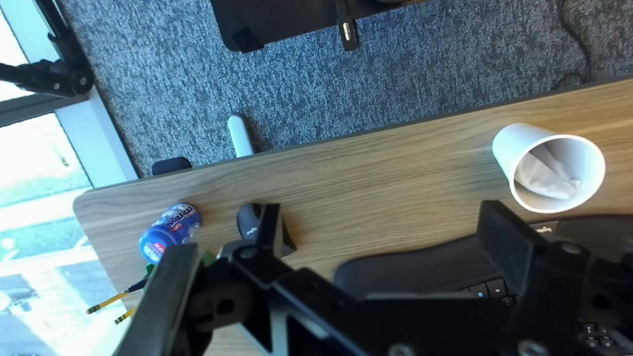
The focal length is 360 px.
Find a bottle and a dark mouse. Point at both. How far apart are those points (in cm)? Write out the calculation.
Bottle: pixel (174, 228), depth ≈ 52.5 cm
Dark mouse: pixel (249, 213), depth ≈ 55.5 cm
Gap in the image plane ≈ 10.4 cm
Depth gap = 55.5 − 52.5 = 3.0 cm
Distance = √(gap in the image plane² + depth gap²) = √(10.4² + 3.0²) = 10.8 cm
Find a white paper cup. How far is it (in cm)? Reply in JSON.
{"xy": [519, 136], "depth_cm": 42.1}
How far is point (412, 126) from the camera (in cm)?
48.7
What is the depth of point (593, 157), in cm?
37.3
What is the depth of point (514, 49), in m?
1.077
